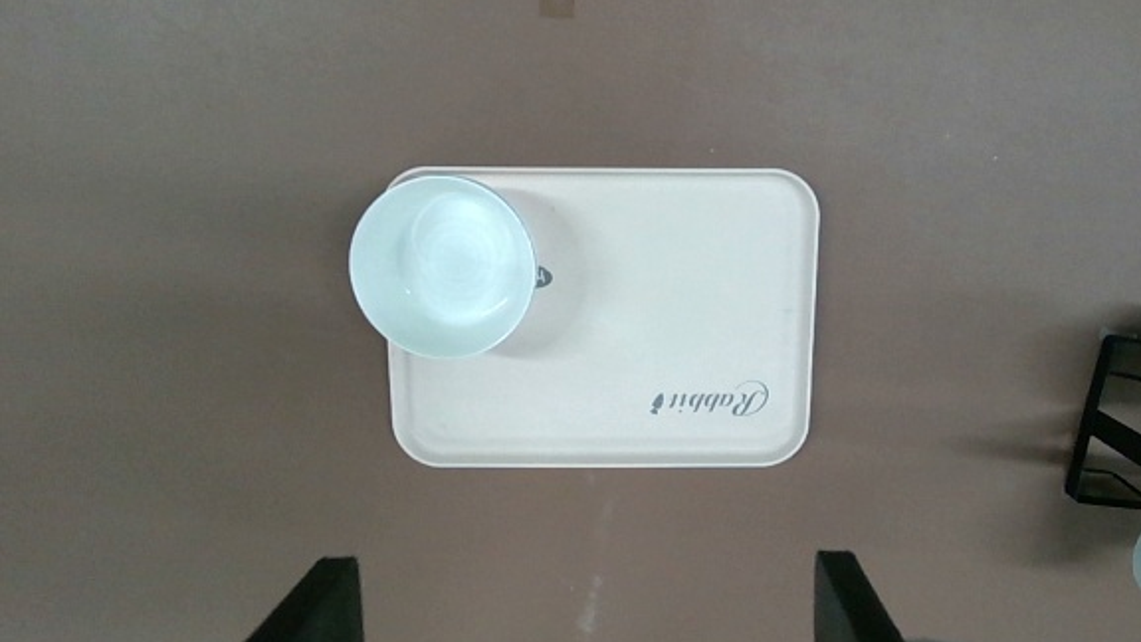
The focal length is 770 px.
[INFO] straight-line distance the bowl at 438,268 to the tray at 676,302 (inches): 6.7
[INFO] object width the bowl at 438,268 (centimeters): 12.2
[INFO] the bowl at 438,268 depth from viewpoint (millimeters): 531
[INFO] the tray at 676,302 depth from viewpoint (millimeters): 557
